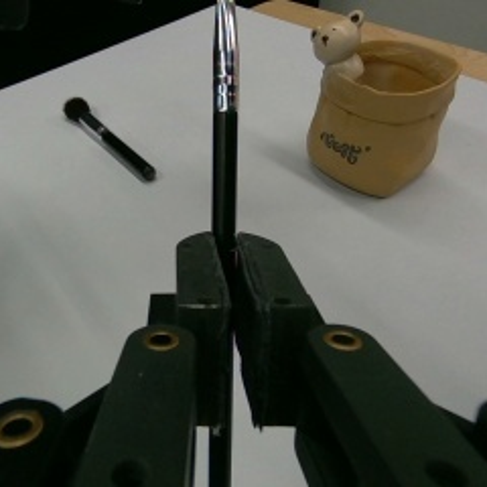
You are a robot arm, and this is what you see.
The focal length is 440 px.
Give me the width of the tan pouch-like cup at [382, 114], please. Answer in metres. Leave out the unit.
0.076
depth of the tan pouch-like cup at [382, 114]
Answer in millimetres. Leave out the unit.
257
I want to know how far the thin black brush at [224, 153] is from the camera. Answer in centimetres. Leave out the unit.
8.8
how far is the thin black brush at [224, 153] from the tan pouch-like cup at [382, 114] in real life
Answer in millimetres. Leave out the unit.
208
